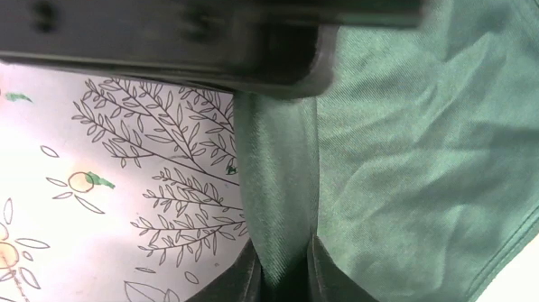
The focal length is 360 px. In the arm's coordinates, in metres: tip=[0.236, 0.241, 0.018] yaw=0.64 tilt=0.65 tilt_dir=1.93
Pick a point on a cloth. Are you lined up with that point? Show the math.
Cloth: at (444, 121)
Spot straight below the gripper: (283, 239)
Error right in the image ≈ 0.073 m
Error up in the image ≈ 0.050 m
Image right, in the arm's axes = (cos(yaw), sin(yaw)) = (cos(0.64), sin(0.64)) = (0.802, 0.597)
Image up, in the arm's axes = (-sin(yaw), cos(yaw)) = (-0.597, 0.802)
Move = error right × image right + error up × image up = 0.073 × (0.802, 0.597) + 0.050 × (-0.597, 0.802) = (0.029, 0.084) m
Goal = tip + move = (0.236, 0.241) + (0.029, 0.084) = (0.265, 0.325) m
Distance to move = √(0.029² + 0.084²) = 0.089 m
Lined up (within 0.02 m)? 0.089 ≥ 0.02, so no
